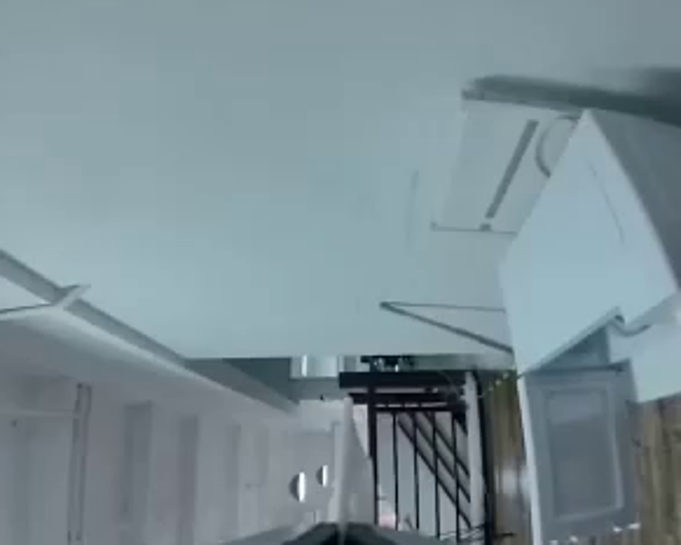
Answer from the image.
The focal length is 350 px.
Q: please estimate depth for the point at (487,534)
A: 2.003 m
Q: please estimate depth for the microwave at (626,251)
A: 0.365 m
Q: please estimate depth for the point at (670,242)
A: 0.310 m
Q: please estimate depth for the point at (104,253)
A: 0.958 m
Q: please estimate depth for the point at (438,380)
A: 2.825 m
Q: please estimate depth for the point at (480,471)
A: 2.317 m
